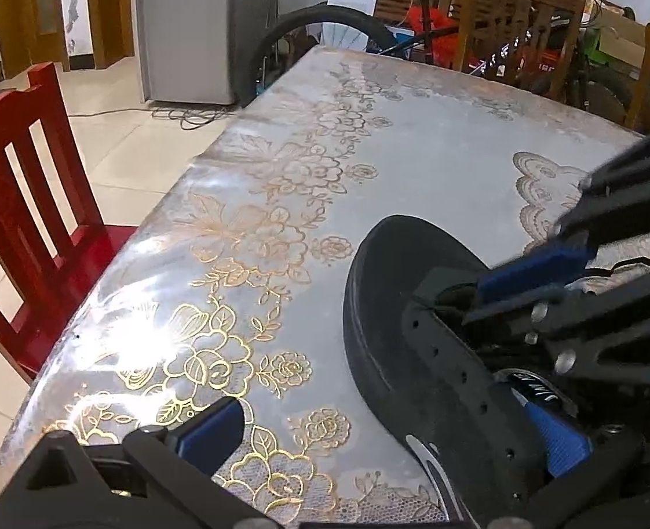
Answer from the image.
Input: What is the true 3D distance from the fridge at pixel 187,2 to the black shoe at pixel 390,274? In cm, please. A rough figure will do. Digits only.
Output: 193
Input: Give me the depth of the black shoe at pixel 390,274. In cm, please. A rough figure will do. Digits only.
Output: 25
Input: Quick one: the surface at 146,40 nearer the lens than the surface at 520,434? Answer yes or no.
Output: no
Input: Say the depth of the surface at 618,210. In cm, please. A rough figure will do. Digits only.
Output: 13
